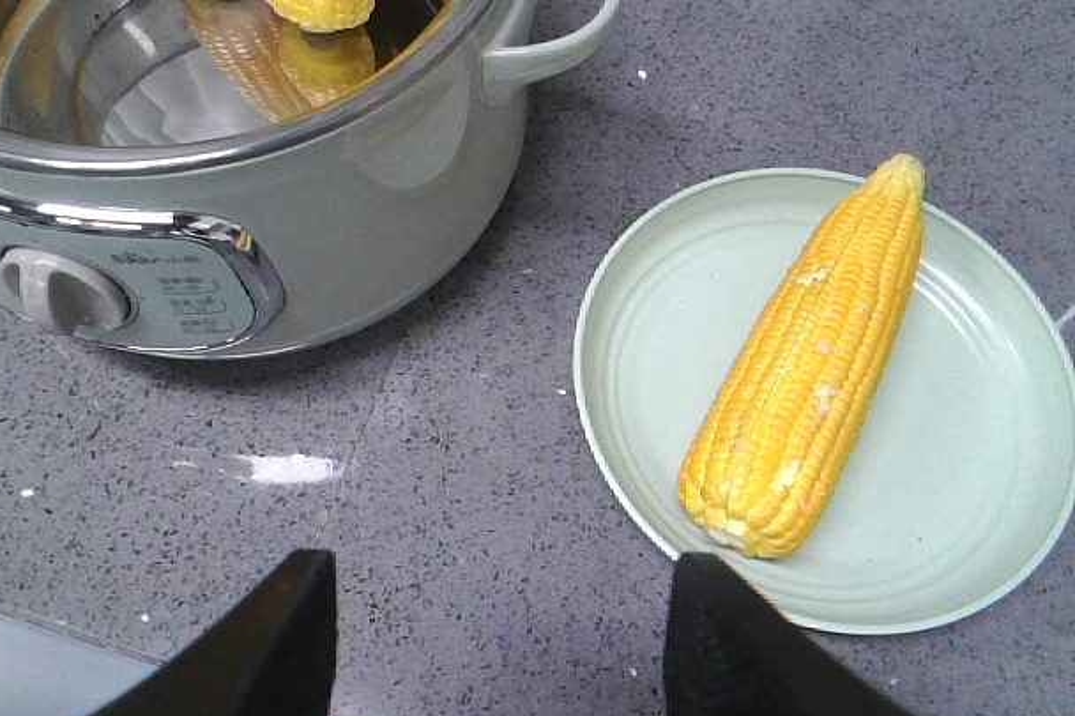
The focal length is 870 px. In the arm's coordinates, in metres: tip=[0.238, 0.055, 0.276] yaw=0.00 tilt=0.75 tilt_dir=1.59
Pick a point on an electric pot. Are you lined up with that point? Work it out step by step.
Electric pot: at (142, 211)
Going straight down, the gripper lands at: (503, 696)
Offset right in the image ≈ -0.109 m
Offset up in the image ≈ 0.128 m
Image right, in the arm's axes = (cos(yaw), sin(yaw)) = (cos(0.00), sin(0.00)) = (1.000, 0.000)
Image up, in the arm's axes = (-sin(yaw), cos(yaw)) = (0.000, 1.000)
Move = offset right · image right + offset up · image up = -0.109 · (1.000, 0.000) + 0.128 · (0.000, 1.000) = (-0.109, 0.128) m
Target = tip + move = (0.238, 0.055) + (-0.109, 0.128) = (0.129, 0.183) m
Length of the move = √((-0.109)² + 0.128²) = 0.168 m
Lined up (within 0.02 m)? 0.168 ≥ 0.02, so no
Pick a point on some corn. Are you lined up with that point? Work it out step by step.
Corn: at (782, 425)
Going straight down, the gripper lands at: (503, 696)
Offset right in the image ≈ 0.097 m
Offset up in the image ≈ 0.090 m
Image right, in the arm's axes = (cos(yaw), sin(yaw)) = (cos(0.00), sin(0.00)) = (1.000, 0.000)
Image up, in the arm's axes = (-sin(yaw), cos(yaw)) = (0.000, 1.000)
Move = offset right · image right + offset up · image up = 0.097 · (1.000, 0.000) + 0.090 · (0.000, 1.000) = (0.097, 0.090) m
Target = tip + move = (0.238, 0.055) + (0.097, 0.090) = (0.335, 0.145) m
Length of the move = √(0.097² + 0.090²) = 0.132 m
Lined up (within 0.02 m)? 0.132 ≥ 0.02, so no
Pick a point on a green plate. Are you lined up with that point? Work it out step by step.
Green plate: at (955, 494)
Going straight down, the gripper lands at: (503, 696)
Offset right in the image ≈ 0.175 m
Offset up in the image ≈ 0.078 m
Image right, in the arm's axes = (cos(yaw), sin(yaw)) = (cos(0.00), sin(0.00)) = (1.000, 0.000)
Image up, in the arm's axes = (-sin(yaw), cos(yaw)) = (0.000, 1.000)
Move = offset right · image right + offset up · image up = 0.175 · (1.000, 0.000) + 0.078 · (0.000, 1.000) = (0.175, 0.078) m
Target = tip + move = (0.238, 0.055) + (0.175, 0.078) = (0.413, 0.133) m
Length of the move = √(0.175² + 0.078²) = 0.192 m
Lined up (within 0.02 m)? 0.192 ≥ 0.02, so no
